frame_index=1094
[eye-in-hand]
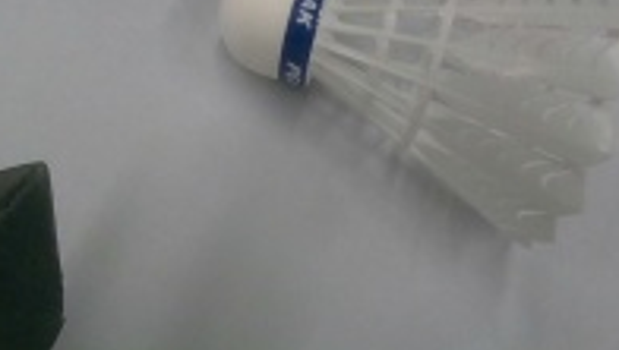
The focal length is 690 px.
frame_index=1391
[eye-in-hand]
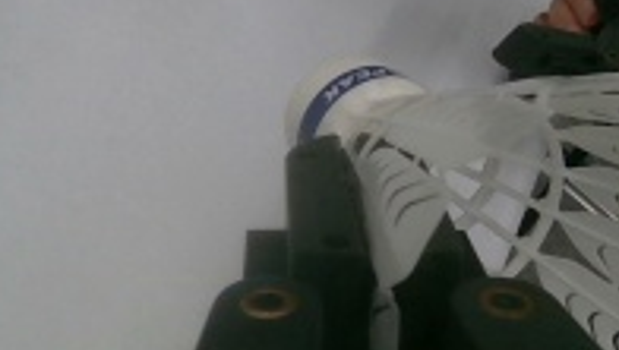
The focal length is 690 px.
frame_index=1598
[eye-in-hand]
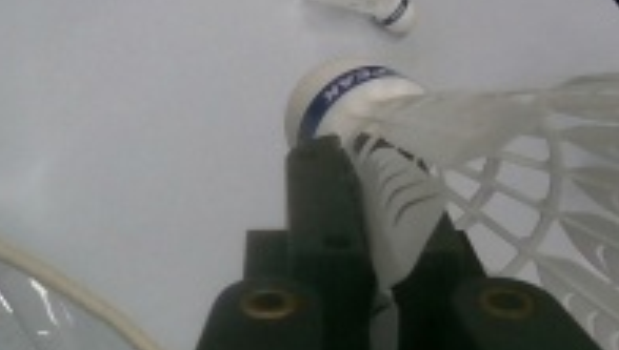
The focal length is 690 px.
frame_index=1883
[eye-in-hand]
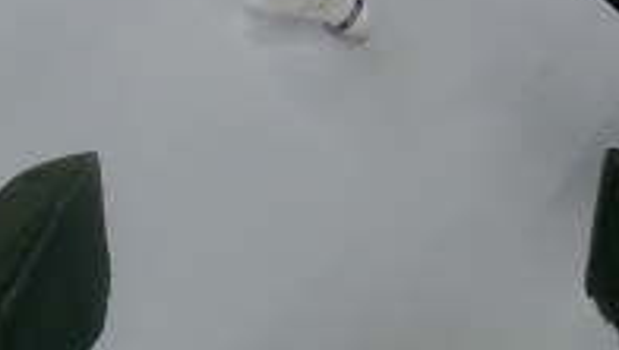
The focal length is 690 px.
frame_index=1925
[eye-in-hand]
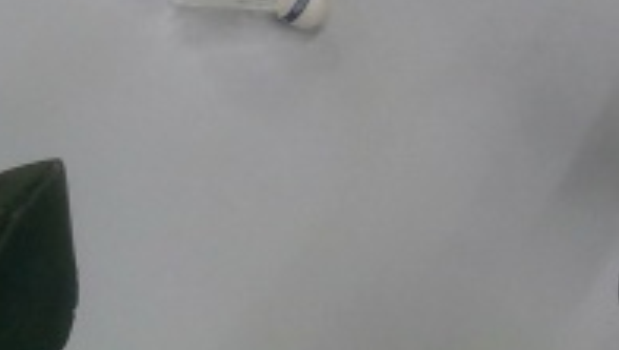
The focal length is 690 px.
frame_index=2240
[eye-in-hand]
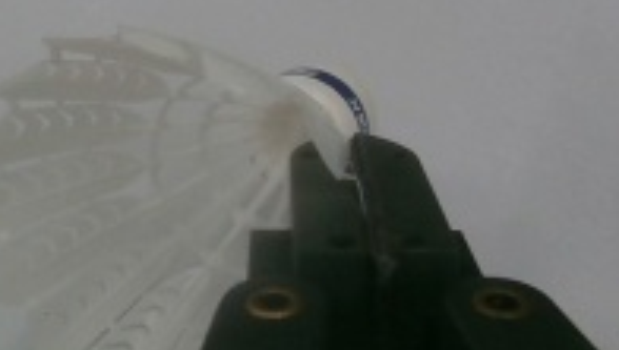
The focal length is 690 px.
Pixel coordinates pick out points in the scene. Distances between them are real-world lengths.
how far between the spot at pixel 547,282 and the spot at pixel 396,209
Roughly 11.4 cm.
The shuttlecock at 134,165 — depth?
Roughly 16.0 cm.
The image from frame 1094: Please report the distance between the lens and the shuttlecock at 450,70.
Roughly 13.1 cm.
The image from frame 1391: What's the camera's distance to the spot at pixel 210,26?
Roughly 34.2 cm.
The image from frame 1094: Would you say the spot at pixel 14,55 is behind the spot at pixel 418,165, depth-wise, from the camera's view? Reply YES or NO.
NO.
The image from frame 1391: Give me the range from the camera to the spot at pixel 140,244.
Roughly 28.5 cm.
